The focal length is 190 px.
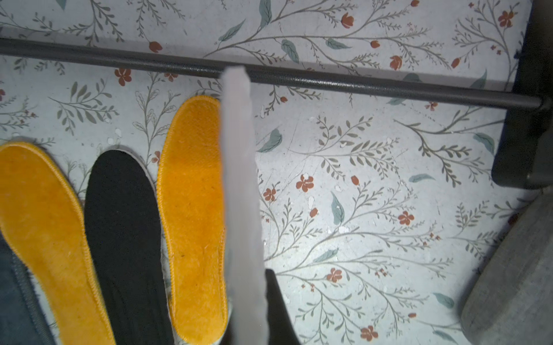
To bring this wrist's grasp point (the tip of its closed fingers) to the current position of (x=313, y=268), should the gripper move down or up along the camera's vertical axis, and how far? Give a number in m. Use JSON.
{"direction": "down", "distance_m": 0.044}

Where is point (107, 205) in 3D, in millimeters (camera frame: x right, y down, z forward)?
(-155, 33, 193)

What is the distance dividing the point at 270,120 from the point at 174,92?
0.094 metres

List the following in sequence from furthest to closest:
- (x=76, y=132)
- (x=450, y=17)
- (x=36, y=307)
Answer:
(x=36, y=307) > (x=76, y=132) > (x=450, y=17)

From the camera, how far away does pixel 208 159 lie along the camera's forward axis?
0.185 metres

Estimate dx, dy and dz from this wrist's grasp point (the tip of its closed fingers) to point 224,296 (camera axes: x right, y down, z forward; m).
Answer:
(-0.040, 0.072, 0.106)

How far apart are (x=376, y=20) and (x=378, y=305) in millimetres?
257

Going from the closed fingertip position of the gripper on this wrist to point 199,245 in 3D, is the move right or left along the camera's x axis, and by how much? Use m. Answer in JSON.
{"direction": "left", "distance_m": 0.064}

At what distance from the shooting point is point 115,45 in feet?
0.596

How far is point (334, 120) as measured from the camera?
0.180 meters

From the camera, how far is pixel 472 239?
0.610ft

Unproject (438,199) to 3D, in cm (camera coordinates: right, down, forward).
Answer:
(16.7, 2.6, 18.3)

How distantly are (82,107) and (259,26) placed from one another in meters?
0.187

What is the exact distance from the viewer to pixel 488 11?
0.164m

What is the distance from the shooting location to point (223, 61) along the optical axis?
17.5cm

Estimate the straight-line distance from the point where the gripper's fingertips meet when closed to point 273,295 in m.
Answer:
0.018

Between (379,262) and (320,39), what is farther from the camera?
(379,262)

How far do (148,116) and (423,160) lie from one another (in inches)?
10.40

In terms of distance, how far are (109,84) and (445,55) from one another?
0.310 m

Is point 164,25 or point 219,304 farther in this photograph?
point 219,304

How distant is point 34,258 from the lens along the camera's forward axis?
201 millimetres

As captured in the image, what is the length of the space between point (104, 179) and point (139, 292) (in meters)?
0.114

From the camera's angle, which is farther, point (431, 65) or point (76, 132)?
point (76, 132)

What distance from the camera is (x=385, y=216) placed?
0.616 ft

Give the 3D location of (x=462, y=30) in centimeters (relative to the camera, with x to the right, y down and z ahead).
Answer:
(17.2, -11.4, 16.6)

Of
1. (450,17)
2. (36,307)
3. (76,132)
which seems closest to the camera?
(450,17)

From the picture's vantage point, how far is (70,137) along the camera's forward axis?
7.62 inches
